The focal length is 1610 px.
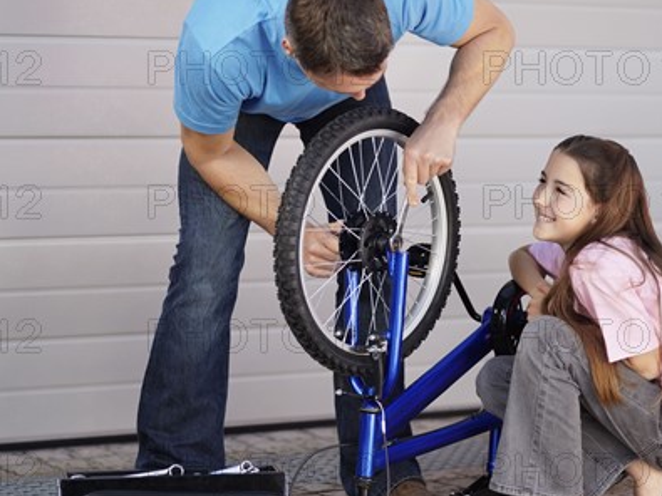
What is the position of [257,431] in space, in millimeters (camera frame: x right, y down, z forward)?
(-272, 677, 5914)

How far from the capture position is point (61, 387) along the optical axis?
18.2 feet

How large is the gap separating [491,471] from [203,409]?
863mm

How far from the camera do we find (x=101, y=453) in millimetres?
5528

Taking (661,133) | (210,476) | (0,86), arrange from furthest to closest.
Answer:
1. (661,133)
2. (0,86)
3. (210,476)

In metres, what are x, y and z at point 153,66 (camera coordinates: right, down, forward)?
(-0.61, -0.63, 5.55)

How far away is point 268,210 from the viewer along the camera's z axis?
4.13 m

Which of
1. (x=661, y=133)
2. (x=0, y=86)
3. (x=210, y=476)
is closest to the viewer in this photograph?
(x=210, y=476)

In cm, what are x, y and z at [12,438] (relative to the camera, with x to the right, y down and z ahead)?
(-110, 65, 551)

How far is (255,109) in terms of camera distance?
13.9 feet

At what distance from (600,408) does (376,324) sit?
2.15ft

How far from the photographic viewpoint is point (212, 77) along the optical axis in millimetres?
3796

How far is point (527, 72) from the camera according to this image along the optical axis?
6180mm

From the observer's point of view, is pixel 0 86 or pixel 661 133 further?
pixel 661 133

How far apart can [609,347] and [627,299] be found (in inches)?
5.3

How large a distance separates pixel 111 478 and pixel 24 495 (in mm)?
1061

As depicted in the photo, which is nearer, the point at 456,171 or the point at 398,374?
the point at 398,374

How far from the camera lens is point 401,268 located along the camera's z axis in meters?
4.17

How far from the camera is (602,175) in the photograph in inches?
167

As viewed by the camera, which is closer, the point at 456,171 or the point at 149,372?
the point at 149,372

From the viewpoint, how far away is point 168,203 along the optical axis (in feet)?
18.4

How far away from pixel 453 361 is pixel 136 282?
153 centimetres

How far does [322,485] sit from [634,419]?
1206mm
